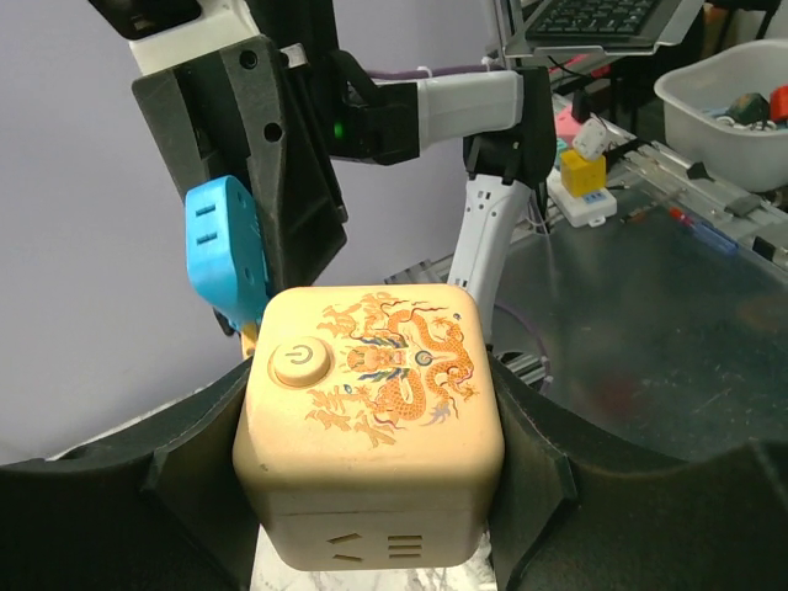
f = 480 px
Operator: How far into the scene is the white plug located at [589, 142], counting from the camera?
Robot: It's 808 millimetres away.
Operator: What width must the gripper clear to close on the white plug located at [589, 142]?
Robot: Somewhere near 55 millimetres.
